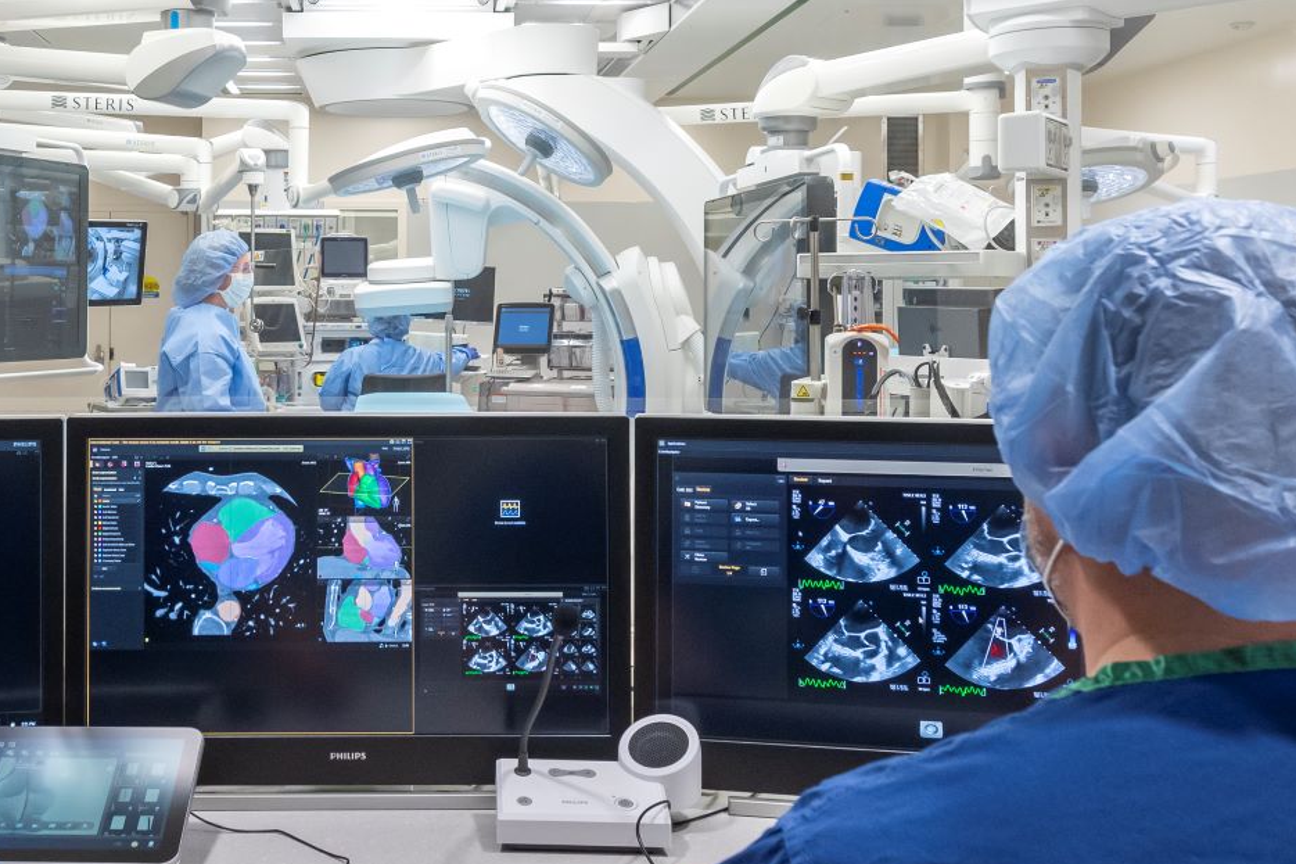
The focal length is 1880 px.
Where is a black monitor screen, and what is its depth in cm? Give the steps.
Position in the image: (355, 590)
Edge pixels: (83, 590), (618, 590)
Apparent span = 618 - 83 = 535 px
True span ≈ 55.9 cm
Depth = focal length * true span / apparent span = 1880 * 55.9 / 535 = 196.4 cm
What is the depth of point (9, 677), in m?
1.918
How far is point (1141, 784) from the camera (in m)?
0.978
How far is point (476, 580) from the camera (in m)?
1.966
